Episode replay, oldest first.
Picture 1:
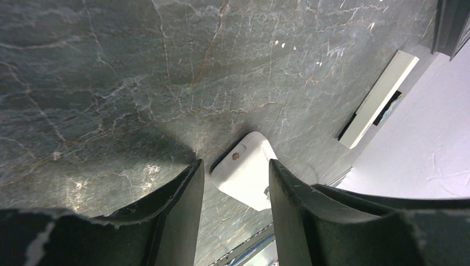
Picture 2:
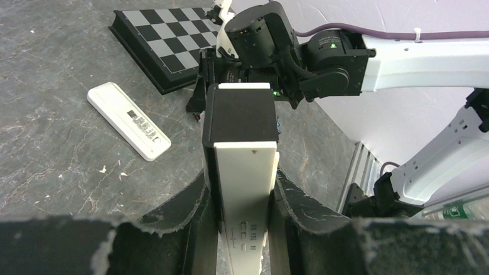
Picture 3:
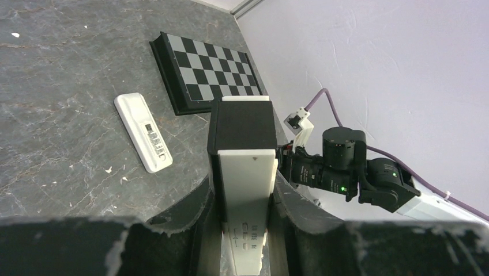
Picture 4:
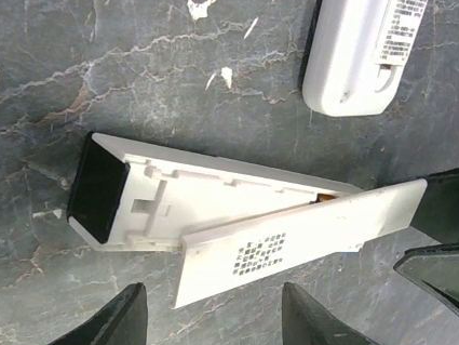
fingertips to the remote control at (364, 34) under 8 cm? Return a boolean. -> false
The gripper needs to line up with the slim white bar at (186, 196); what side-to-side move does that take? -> Around 0.8 cm left.
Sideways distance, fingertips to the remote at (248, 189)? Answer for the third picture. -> Probably 0.2 cm right.
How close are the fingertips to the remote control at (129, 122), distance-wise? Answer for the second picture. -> 28.2 cm.
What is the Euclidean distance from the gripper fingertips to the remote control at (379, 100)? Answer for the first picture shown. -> About 28.2 cm straight-line.
